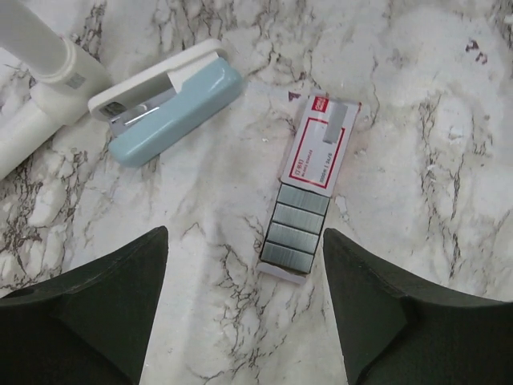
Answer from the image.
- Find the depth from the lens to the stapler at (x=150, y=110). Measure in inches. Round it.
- 9 in.
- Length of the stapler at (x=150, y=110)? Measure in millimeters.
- 95 mm.
